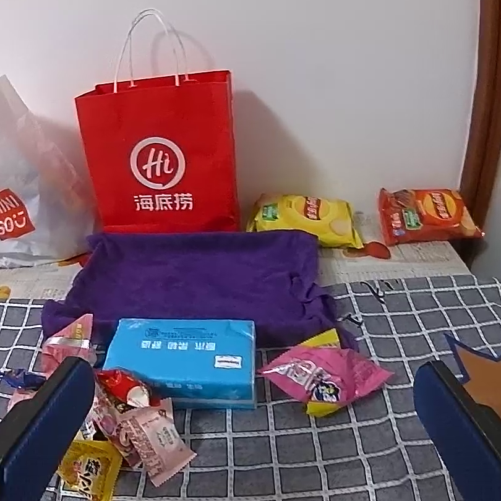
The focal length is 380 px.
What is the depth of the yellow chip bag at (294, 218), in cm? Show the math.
Real size: about 16.9 cm
Opposite edges: (255, 213), (353, 226)
Size in the image = sqrt((353 - 255)^2 + (226 - 213)^2) = 99 px
Depth = focal length * real size / size in the image = 380 * 16.9 / 99 = 64.9 cm
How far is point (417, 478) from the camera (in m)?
0.29
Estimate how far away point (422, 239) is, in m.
0.64
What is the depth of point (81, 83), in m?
0.57
